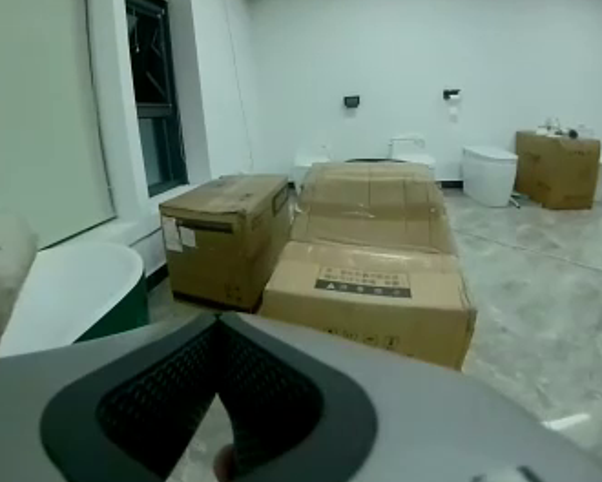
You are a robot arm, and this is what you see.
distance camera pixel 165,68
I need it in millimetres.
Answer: 1620
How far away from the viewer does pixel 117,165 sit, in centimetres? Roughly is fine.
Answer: 116
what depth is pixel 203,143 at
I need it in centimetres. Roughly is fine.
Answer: 186
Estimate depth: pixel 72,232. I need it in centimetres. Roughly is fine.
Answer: 102
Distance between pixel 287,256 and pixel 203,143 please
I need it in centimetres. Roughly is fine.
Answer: 139
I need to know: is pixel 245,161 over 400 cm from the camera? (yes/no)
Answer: no
